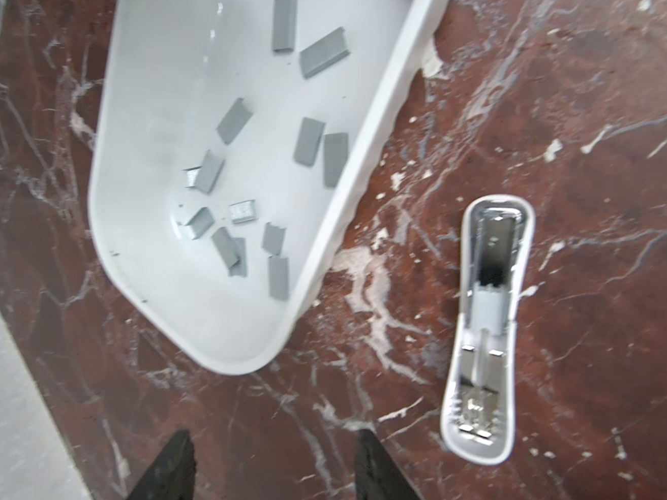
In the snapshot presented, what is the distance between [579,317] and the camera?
0.179 metres

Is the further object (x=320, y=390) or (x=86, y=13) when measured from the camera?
(x=86, y=13)

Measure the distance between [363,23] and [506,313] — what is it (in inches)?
6.14

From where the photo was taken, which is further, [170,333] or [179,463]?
[170,333]

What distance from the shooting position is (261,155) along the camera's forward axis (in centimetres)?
22.3

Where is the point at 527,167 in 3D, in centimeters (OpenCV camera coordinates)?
(8.8, -3.6, 17.8)

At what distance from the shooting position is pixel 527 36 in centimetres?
17.1

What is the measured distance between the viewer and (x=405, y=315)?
208 mm

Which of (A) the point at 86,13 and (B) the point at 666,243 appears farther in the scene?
(A) the point at 86,13

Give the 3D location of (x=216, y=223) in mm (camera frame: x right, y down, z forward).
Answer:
(-88, -18, 244)

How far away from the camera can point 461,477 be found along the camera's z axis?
209 millimetres

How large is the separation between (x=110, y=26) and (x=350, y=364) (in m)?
0.321

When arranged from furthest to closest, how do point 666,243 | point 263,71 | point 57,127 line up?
point 57,127, point 263,71, point 666,243

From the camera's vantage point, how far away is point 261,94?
0.217m

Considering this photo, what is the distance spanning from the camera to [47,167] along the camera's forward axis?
0.327 m

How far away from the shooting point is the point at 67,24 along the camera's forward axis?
0.935ft

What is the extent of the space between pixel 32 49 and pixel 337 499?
48.4cm

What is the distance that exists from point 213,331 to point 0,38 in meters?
0.429

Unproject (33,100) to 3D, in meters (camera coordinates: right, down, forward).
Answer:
(-0.325, -0.152, 0.321)

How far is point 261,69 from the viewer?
0.215 m

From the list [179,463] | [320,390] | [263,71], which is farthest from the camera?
[320,390]

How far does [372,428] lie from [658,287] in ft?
0.503

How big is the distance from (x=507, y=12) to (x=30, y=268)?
50.9 cm
